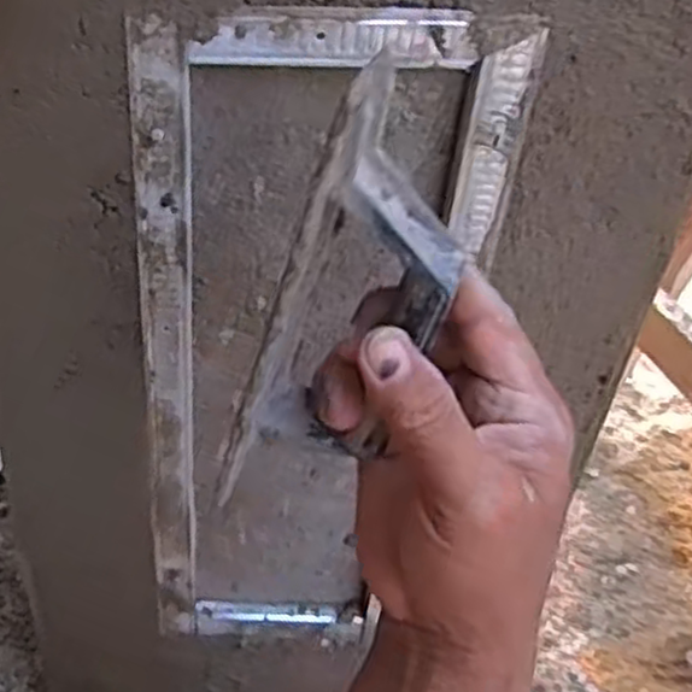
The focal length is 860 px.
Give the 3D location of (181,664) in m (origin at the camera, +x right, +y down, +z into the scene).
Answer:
(-0.153, 0.285, 0.791)

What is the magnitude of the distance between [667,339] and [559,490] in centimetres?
80.0

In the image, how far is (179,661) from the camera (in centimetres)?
79.1

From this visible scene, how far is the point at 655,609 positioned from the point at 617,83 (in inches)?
30.08

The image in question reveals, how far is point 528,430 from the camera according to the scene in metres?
0.339

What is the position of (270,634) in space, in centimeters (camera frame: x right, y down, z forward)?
(-6.9, 24.2, 75.7)

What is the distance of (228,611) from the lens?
2.398ft

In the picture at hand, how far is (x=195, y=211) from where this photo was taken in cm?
48.0

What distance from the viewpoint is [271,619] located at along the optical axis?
0.738 m

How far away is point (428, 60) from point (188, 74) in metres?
0.119

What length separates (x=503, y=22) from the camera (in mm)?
417

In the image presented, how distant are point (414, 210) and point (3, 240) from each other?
10.15 inches

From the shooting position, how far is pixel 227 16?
397 millimetres

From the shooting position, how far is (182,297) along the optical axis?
506mm

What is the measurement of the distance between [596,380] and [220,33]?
1.088ft

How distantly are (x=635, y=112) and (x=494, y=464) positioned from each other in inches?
9.29

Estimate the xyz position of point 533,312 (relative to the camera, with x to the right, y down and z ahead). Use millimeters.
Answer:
(107, -22, 541)

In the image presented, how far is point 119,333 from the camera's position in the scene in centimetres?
52.2
